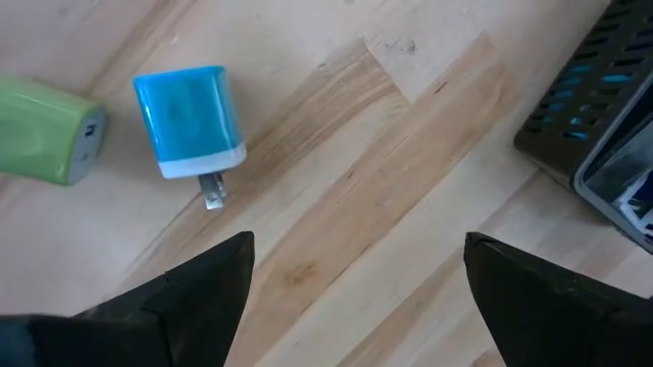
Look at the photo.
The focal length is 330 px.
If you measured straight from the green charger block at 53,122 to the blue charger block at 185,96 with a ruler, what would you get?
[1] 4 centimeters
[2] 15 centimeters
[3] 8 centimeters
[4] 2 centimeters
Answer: 1
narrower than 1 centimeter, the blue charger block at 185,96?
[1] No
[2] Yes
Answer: 1
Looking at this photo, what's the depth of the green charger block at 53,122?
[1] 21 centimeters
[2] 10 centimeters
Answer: 2
